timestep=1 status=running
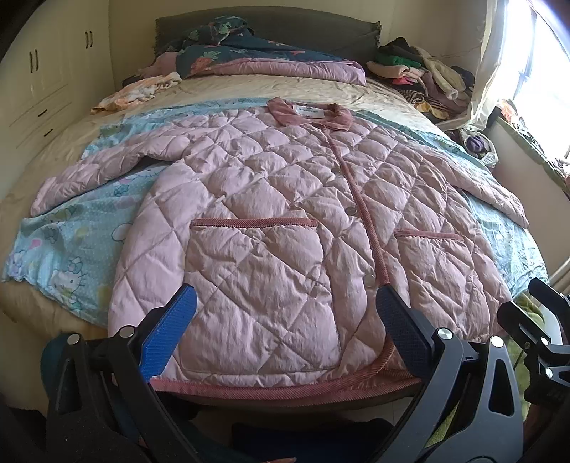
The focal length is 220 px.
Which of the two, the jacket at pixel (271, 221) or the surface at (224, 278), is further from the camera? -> the jacket at pixel (271, 221)
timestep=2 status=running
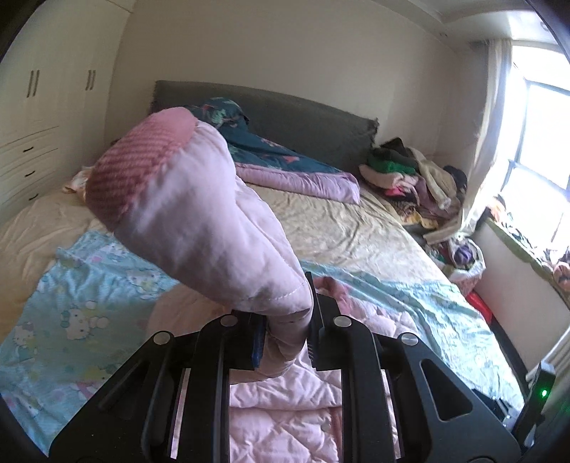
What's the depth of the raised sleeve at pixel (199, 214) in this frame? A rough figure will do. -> 2 inches
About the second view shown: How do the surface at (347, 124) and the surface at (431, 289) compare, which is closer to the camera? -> the surface at (431, 289)
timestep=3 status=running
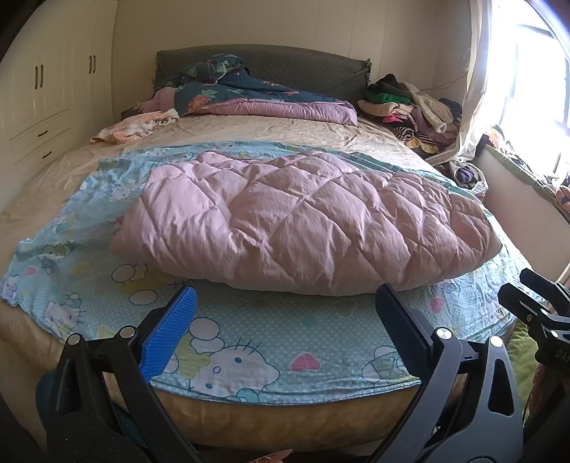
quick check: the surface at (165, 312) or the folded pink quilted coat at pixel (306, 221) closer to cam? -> the surface at (165, 312)
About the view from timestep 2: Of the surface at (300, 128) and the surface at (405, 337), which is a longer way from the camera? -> the surface at (300, 128)
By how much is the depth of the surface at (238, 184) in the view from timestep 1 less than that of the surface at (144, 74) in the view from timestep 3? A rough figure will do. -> 52 inches
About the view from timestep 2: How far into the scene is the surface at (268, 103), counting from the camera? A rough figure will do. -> 68 inches
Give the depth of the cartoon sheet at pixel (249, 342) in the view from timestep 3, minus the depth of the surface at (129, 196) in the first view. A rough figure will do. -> -3 inches
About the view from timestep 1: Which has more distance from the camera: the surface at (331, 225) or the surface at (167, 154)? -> the surface at (167, 154)
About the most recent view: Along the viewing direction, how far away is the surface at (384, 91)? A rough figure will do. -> 60 inches
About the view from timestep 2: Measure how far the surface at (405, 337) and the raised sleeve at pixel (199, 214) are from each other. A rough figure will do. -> 3 inches
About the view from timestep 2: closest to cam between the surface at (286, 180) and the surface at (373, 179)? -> the surface at (286, 180)
